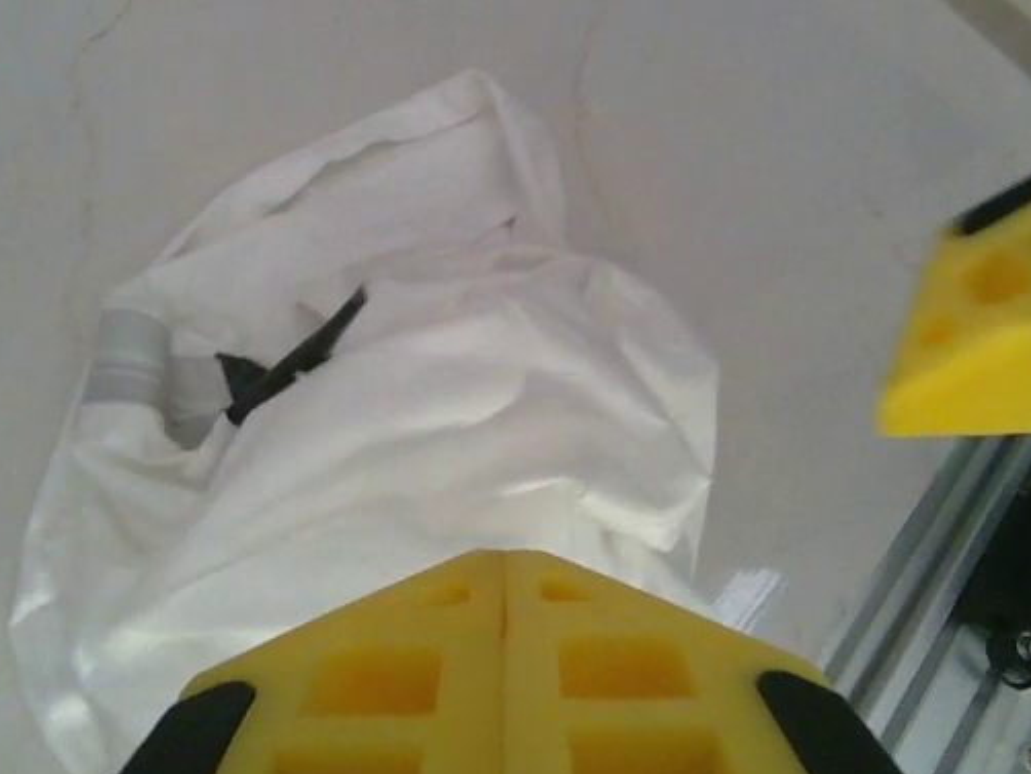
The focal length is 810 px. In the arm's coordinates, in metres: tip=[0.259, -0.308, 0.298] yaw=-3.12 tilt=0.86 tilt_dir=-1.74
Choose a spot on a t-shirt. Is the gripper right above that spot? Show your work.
T-shirt: at (432, 417)
Spot straight below the gripper: (365, 615)
Error right in the image ≈ 0.014 m
Error up in the image ≈ 0.064 m
Image right, in the arm's axes = (cos(yaw), sin(yaw)) = (cos(-3.12), sin(-3.12)) = (-1.000, -0.022)
Image up, in the arm's axes = (-sin(yaw), cos(yaw)) = (0.022, -1.000)
Move = error right * image right + error up * image up = 0.014 * (-1.000, -0.022) + 0.064 * (0.022, -1.000) = (-0.013, -0.064) m
Target = tip + move = (0.259, -0.308) + (-0.013, -0.064) = (0.246, -0.372) m
Distance to move = sqrt((-0.013)^2 + (-0.064)^2) = 0.065 m
Lined up (within 0.02 m)? 0.065 >= 0.02, so no
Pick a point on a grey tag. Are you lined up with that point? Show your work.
Grey tag: at (134, 364)
Spot straight below the gripper: (365, 615)
Error right in the image ≈ -0.096 m
Error up in the image ≈ 0.089 m
Image right, in the arm's axes = (cos(yaw), sin(yaw)) = (cos(-3.12), sin(-3.12)) = (-1.000, -0.022)
Image up, in the arm's axes = (-sin(yaw), cos(yaw)) = (0.022, -1.000)
Move = error right * image right + error up * image up = -0.096 * (-1.000, -0.022) + 0.089 * (0.022, -1.000) = (0.098, -0.087) m
Target = tip + move = (0.259, -0.308) + (0.098, -0.087) = (0.357, -0.395) m
Distance to move = sqrt(0.098^2 + (-0.087)^2) = 0.131 m
Lined up (within 0.02 m)? 0.131 >= 0.02, so no
